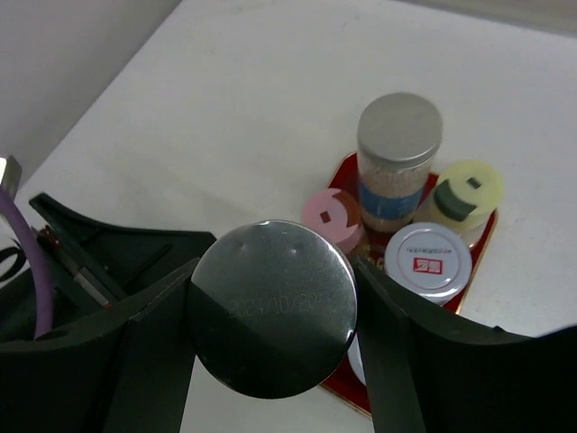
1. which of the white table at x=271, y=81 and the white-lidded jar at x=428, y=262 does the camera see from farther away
The white table sits farther back.
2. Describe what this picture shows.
A black gripper holds a round, silvery-lidded container with a date printed on top, above a red tray of jars and bottles on a pale table.
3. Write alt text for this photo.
Black robotic gripper grasping a round-lidded container over a red tray of small jars.
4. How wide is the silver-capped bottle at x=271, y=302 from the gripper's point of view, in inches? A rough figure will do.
I'd say 2 inches.
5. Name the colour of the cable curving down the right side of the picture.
It's purple, but it's on the left side.
